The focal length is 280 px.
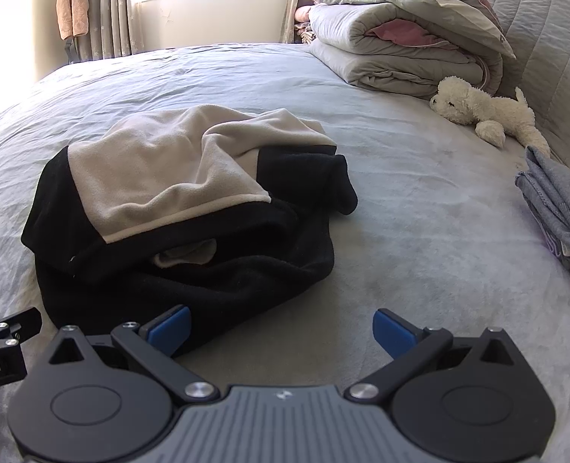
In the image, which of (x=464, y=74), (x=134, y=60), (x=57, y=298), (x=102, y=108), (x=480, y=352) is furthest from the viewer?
(x=134, y=60)

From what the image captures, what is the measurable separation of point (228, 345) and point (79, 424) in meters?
0.12

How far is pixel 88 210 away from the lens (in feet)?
0.50

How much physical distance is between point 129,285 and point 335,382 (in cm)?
13.3

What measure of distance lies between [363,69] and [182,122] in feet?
1.69

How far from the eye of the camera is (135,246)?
158mm

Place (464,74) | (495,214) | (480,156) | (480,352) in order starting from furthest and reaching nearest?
(464,74), (480,156), (495,214), (480,352)

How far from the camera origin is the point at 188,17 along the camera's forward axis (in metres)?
1.67

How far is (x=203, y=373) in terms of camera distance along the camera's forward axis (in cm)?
13.6

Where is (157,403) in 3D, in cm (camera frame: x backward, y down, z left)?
(-4.7, 3.7, 2.7)

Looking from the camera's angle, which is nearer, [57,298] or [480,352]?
[480,352]

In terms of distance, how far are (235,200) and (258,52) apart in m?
0.99

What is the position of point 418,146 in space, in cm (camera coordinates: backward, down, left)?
(-36.9, -12.7, -19.7)

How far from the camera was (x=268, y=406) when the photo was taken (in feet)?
0.17

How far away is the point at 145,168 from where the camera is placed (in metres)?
0.19

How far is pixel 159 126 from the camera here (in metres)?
0.23

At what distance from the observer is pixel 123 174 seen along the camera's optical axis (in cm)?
18.0

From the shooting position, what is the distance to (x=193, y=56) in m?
0.85

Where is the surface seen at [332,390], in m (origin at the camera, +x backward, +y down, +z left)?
(-0.056, 0.036, -0.011)

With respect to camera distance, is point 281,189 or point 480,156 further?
point 480,156

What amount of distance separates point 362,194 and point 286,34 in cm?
209.4

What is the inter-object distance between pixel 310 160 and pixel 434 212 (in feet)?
0.46

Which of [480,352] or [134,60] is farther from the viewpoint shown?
[134,60]
